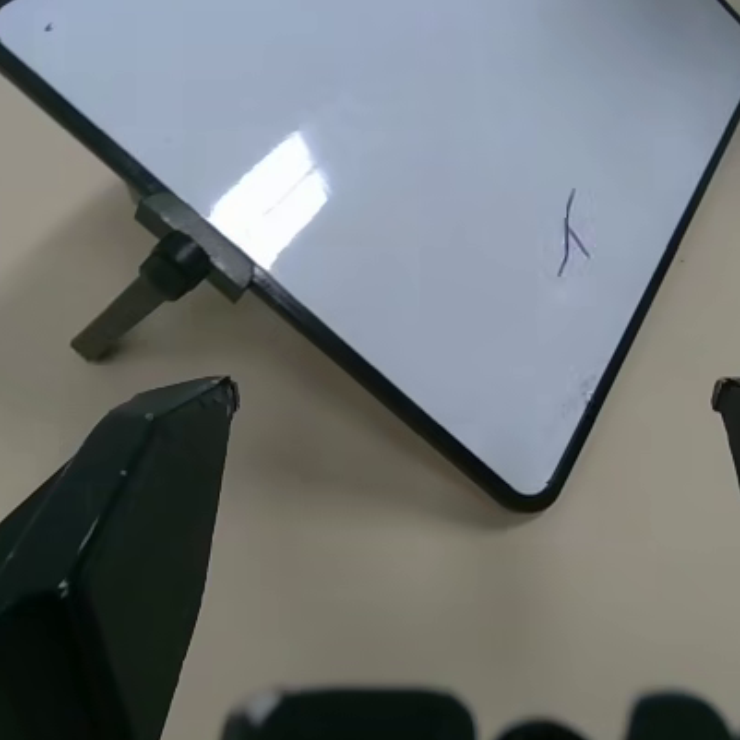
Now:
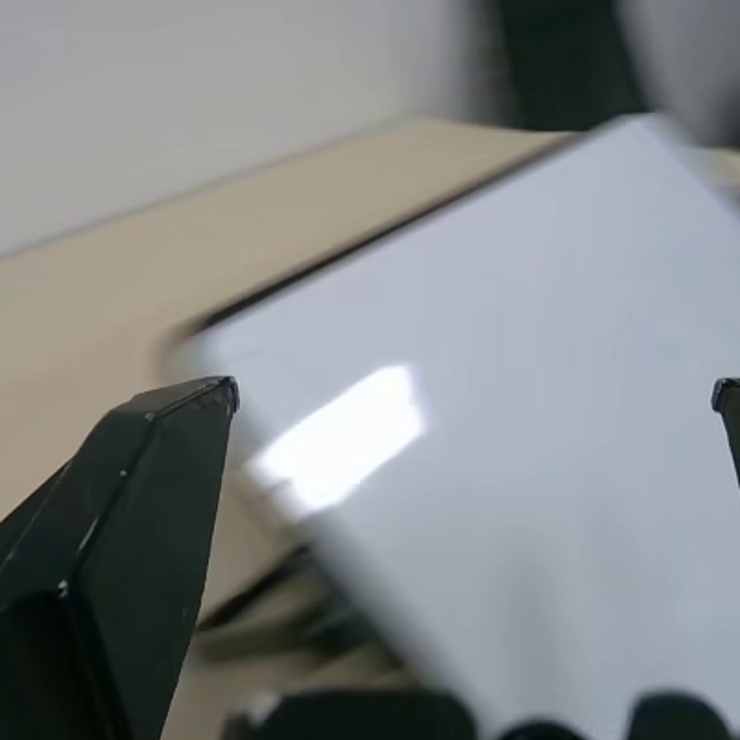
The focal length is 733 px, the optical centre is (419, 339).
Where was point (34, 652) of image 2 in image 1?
on the gripper
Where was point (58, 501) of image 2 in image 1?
on the gripper
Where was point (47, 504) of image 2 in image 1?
on the gripper
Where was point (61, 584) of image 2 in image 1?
on the gripper
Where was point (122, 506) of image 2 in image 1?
on the gripper
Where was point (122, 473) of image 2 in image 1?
on the gripper
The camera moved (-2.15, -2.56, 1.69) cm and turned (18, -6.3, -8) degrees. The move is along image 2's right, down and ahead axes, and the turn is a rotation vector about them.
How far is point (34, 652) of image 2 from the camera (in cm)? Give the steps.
Same point in image 1: it moves with the camera, so can't triangulate
Depth ≈ 5.8 cm
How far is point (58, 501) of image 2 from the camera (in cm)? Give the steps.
Same point in image 1: it moves with the camera, so can't triangulate
Depth ≈ 6.5 cm
